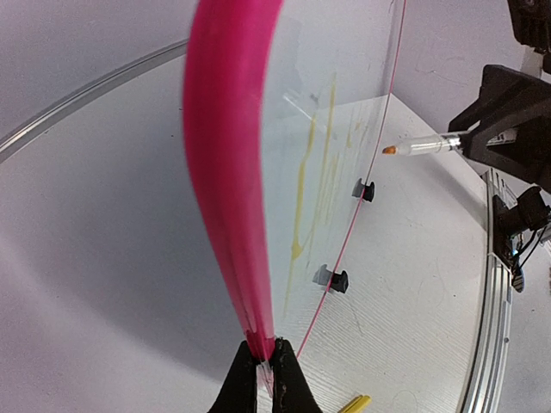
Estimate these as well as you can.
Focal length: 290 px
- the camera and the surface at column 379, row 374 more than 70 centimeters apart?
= No.
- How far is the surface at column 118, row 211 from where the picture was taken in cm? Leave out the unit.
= 29.0
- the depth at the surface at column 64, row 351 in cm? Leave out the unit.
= 20.0
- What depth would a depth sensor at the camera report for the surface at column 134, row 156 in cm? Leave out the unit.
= 33.1
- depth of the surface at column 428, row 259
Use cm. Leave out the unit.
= 41.4
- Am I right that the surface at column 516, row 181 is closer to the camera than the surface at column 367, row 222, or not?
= No.
